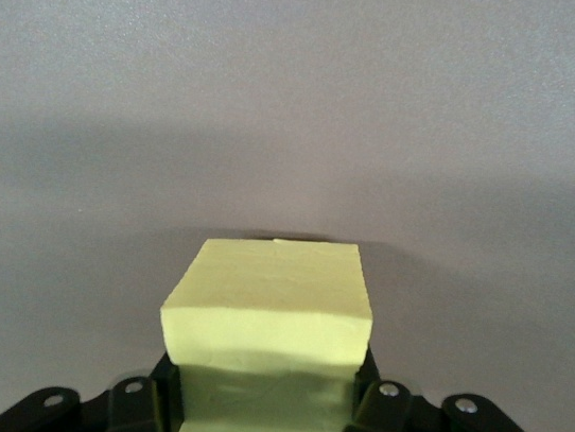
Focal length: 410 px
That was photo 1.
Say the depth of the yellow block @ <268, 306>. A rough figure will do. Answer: 12 centimetres
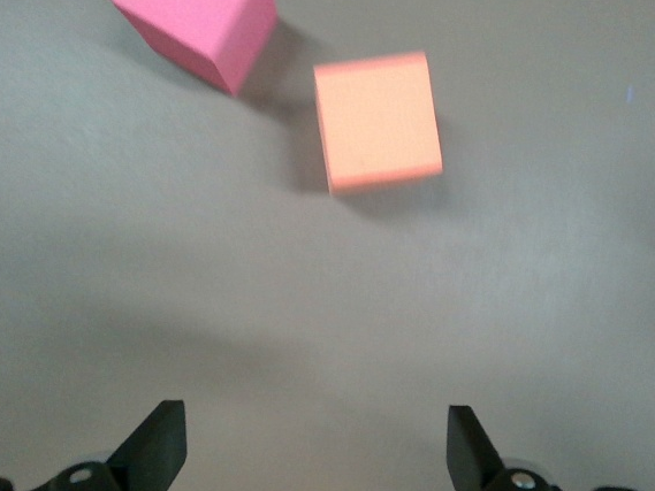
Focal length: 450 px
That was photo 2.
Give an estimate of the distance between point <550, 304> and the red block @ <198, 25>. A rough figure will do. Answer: 27 centimetres
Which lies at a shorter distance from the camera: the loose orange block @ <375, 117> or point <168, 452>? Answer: point <168, 452>
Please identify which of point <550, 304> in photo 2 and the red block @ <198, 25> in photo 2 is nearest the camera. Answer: the red block @ <198, 25> in photo 2
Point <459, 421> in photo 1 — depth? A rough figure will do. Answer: 10 centimetres
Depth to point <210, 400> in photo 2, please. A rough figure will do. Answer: 29 centimetres
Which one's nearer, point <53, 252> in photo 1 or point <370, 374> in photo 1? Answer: point <370, 374> in photo 1
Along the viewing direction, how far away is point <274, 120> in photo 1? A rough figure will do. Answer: 19 centimetres
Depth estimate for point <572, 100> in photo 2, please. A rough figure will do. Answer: 30 centimetres
